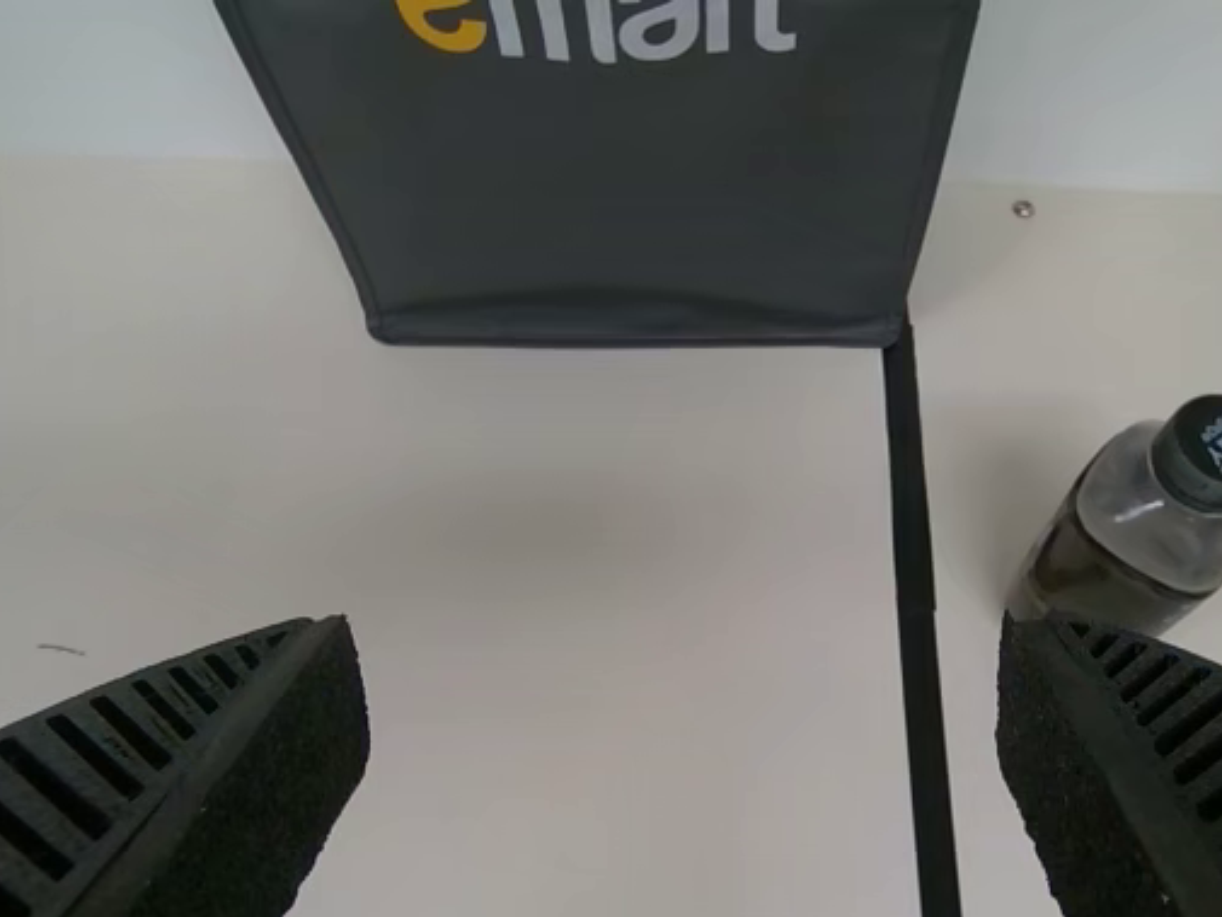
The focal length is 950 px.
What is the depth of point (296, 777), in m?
0.099
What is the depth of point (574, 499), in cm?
49.0
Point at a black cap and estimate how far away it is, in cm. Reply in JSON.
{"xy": [1218, 453], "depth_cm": 32.2}
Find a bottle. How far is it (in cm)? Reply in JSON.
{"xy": [1153, 526], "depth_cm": 34.6}
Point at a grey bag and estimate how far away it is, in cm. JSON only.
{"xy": [535, 170], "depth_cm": 41.7}
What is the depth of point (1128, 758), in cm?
8.6
